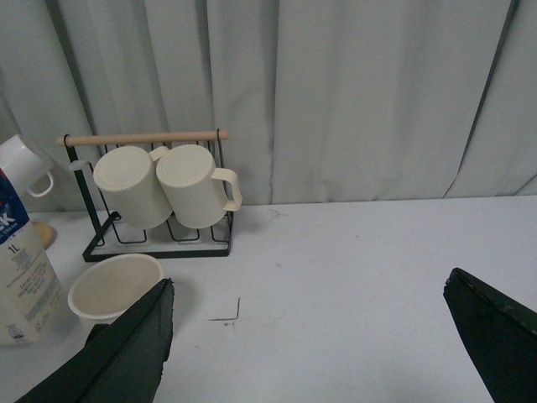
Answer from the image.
Should the hand be moved left or right to match up with the cup @ (190, 180)?
Answer:
left
Looking at this wrist-camera photo, should the end effector go up or down to be pointed right at the milk @ (30, 290)?
Answer:
down
How far does the milk @ (30, 290) sit to either side of the jaws in centimeters? A rough figure will do.
Answer:
23 centimetres to the left
Let me know the depth of the milk @ (30, 290). (Unit: centimeters) A rough figure will do.
Answer:
31 centimetres
How far does the hand have to reach forward to get level with the cup @ (190, 180) in centimeters? A rough figure will do.
Answer:
30 centimetres
